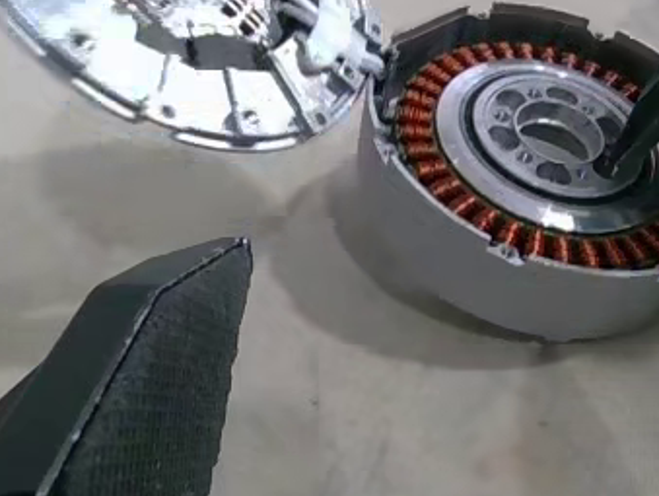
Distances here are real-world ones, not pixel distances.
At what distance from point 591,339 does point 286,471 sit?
0.239 ft

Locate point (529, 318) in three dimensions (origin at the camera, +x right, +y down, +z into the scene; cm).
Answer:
(4.3, 1.5, 16.1)

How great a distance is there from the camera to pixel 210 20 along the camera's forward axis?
14.2 centimetres

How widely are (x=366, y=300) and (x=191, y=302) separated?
0.107m

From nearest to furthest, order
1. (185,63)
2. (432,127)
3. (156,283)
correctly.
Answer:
(156,283) → (185,63) → (432,127)

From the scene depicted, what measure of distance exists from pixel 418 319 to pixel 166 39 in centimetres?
8.8

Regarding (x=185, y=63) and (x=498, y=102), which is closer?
(x=185, y=63)

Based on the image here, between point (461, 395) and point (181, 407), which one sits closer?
point (181, 407)

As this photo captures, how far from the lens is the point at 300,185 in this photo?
22.9 cm

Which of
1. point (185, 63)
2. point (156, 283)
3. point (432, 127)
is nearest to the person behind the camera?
point (156, 283)

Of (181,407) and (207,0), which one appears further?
(207,0)

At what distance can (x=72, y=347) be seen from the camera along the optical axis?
7.3 cm

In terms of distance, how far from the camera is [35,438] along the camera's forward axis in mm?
65

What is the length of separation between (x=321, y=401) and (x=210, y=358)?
0.267 feet

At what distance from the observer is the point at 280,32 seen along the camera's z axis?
15.3 cm

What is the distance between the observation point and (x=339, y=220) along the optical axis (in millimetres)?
215

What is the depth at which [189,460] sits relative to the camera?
0.278 feet

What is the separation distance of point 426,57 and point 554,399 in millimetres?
91

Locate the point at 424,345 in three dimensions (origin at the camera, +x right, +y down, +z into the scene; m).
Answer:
(0.022, 0.022, 0.177)

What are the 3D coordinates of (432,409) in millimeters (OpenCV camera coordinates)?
(22, 34, 164)

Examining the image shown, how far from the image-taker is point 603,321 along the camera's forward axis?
16.0 centimetres

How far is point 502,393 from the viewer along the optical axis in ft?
0.541

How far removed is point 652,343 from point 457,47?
9.1cm
